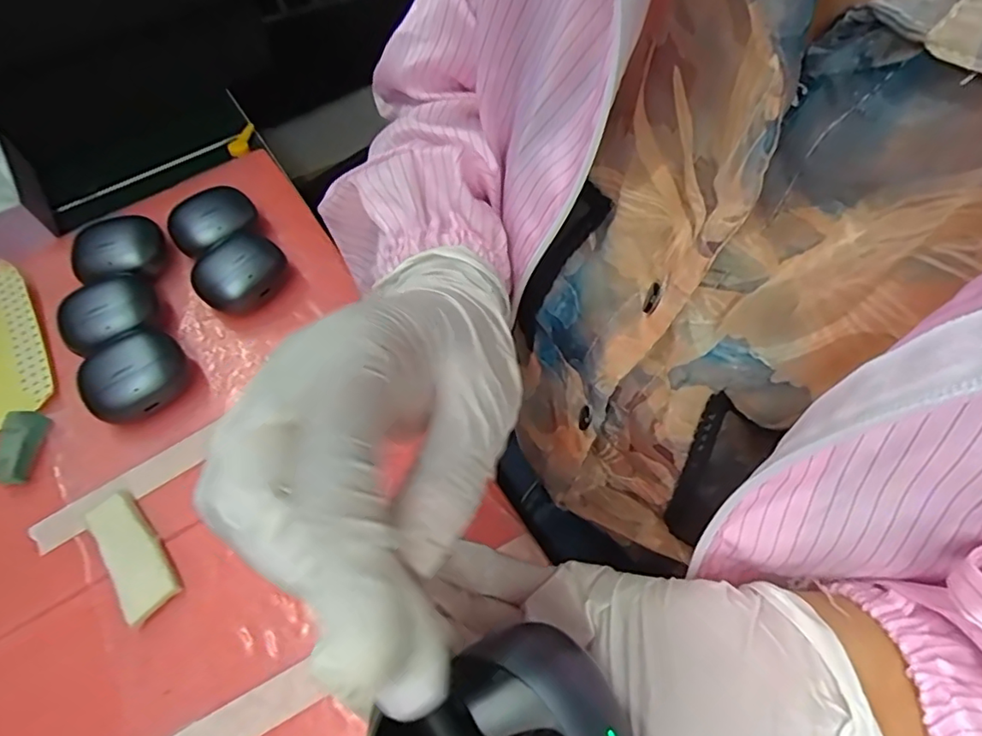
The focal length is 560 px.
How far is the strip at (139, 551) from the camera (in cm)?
28.6
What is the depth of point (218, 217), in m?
0.36
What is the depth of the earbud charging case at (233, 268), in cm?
36.0
